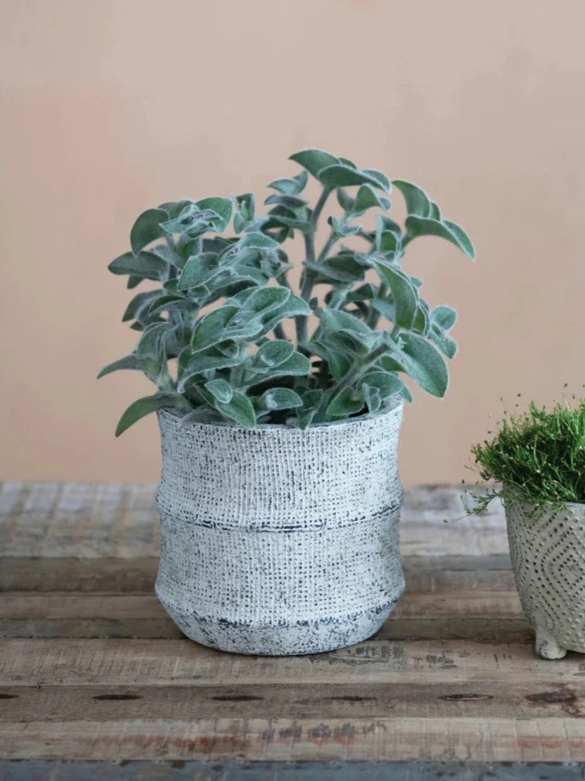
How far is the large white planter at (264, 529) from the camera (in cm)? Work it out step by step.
Opposite edges: (157, 504), (402, 504)
True span ~ 18.7 cm
Span in the image = 402 - 157 = 245 px
Focal length ~ 1120 px
Distance from the camera = focal length * true span / span in the image = 1120 * 18.7 / 245 = 85.5 cm
